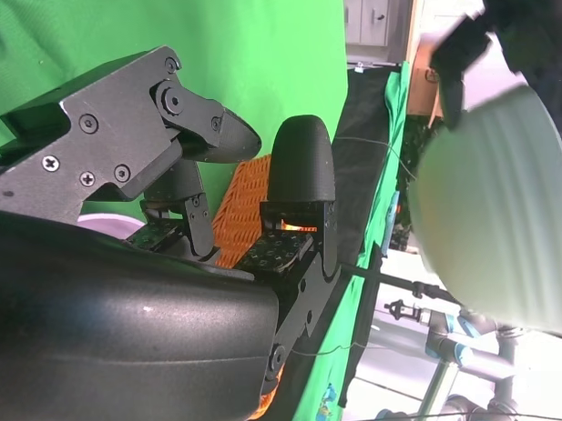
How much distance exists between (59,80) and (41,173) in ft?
0.56

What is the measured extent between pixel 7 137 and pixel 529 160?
285mm

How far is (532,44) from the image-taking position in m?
0.24

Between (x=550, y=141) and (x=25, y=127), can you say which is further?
(x=550, y=141)

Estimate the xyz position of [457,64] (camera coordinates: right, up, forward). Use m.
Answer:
(0.130, 0.108, 0.257)

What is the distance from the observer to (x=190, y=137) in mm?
100

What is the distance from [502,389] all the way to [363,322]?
71.7 cm

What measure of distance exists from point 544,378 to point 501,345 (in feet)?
1.08

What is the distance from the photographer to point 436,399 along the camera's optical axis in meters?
1.25

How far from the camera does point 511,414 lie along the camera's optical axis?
1.33 meters

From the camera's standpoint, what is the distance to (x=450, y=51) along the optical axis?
0.26m

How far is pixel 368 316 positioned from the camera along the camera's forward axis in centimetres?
130.1

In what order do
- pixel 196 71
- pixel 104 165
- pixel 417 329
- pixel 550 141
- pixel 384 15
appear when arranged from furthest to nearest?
1. pixel 384 15
2. pixel 417 329
3. pixel 196 71
4. pixel 550 141
5. pixel 104 165

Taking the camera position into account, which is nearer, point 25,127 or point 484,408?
point 25,127

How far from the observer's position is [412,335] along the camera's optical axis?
5.053 ft

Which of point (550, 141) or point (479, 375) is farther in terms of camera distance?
point (479, 375)

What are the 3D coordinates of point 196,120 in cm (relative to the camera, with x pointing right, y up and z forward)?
(-2.3, 2.5, 9.7)

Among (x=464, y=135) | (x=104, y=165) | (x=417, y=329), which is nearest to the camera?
(x=104, y=165)

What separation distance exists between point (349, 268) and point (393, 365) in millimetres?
1157

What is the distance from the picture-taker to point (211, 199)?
0.38 m

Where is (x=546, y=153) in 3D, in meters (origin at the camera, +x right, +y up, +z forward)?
(0.156, 0.034, 0.204)

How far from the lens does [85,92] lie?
69mm

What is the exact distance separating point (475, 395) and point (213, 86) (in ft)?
5.71
